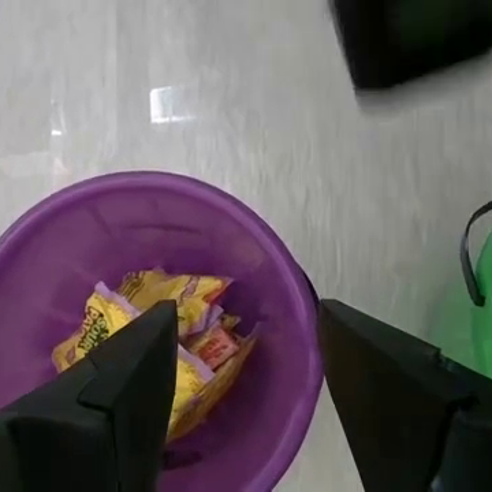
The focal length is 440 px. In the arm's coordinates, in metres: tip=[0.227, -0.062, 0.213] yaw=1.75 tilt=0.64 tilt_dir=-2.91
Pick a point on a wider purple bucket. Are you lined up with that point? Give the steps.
Wider purple bucket: at (126, 223)
Where the gripper would land if lowered vertically: (235, 358)
Offset right in the image: about -0.059 m
Offset up in the image: about 0.070 m
Image right, in the arm's axes = (cos(yaw), sin(yaw)) = (cos(1.75), sin(1.75)) = (-0.178, 0.984)
Image up, in the arm's axes = (-sin(yaw), cos(yaw)) = (-0.984, -0.178)
Move = offset right * image right + offset up * image up = -0.059 * (-0.178, 0.984) + 0.070 * (-0.984, -0.178) = (-0.058, -0.071) m
Target = tip + move = (0.227, -0.062) + (-0.058, -0.071) = (0.169, -0.133) m
Distance to move = sqrt((-0.058)^2 + (-0.071)^2) = 0.092 m
Lined up (within 0.02 m)? 0.092 >= 0.02, so no
